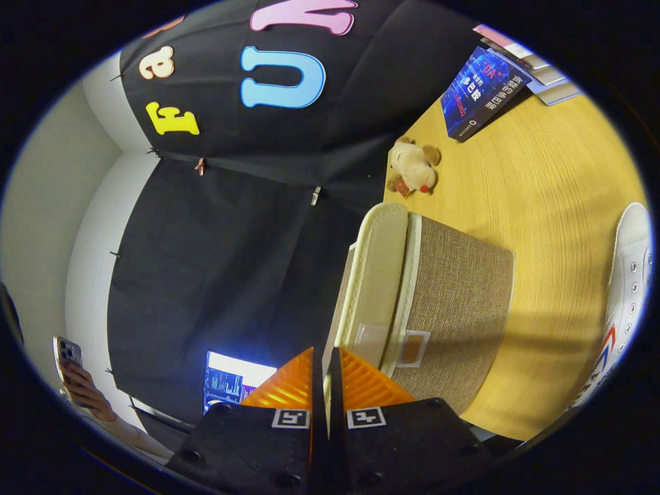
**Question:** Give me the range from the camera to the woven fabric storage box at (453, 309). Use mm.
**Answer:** 170 millimetres.

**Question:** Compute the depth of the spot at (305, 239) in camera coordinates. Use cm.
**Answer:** 109.2 centimetres.

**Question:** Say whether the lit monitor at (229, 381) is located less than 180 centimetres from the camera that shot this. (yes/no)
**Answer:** Yes.

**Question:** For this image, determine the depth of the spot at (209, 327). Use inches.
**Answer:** 35.7 inches.

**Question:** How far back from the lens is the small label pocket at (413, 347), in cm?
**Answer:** 15.4 centimetres.

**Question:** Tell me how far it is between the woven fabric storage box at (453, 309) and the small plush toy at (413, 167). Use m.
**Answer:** 0.414 metres.

